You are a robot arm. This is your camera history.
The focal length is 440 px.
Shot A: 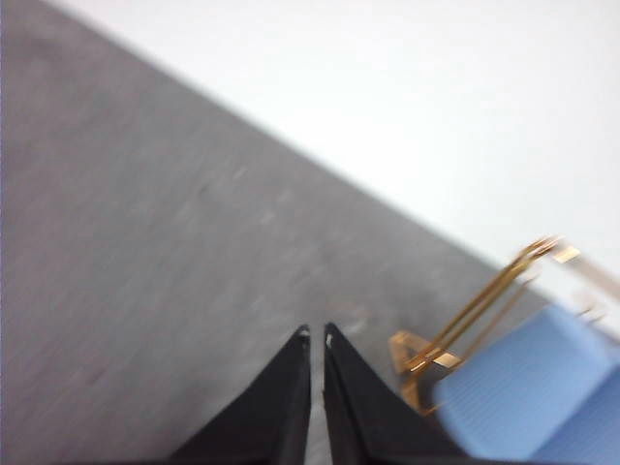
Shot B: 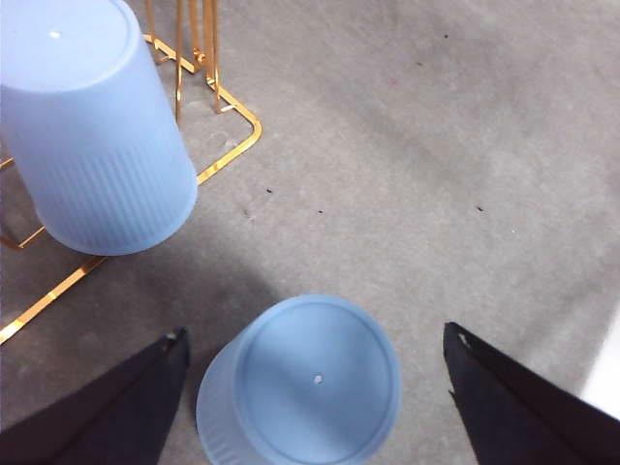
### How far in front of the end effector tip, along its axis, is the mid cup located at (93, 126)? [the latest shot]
60 millimeters

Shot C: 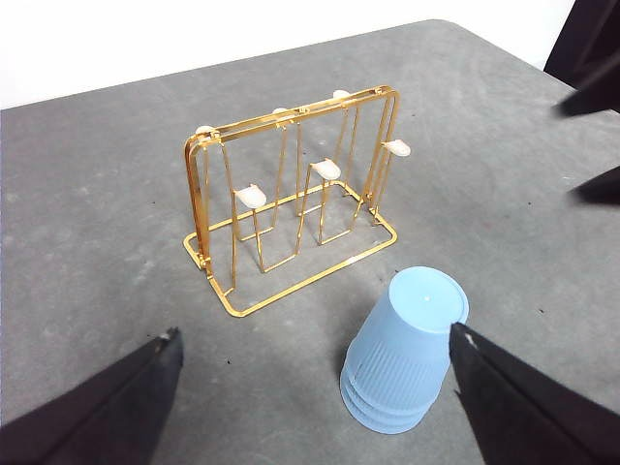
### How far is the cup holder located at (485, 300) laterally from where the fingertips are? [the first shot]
right by 139 millimeters

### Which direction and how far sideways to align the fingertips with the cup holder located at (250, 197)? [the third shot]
left by 55 millimeters

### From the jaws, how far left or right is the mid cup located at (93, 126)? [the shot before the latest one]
left by 83 millimeters

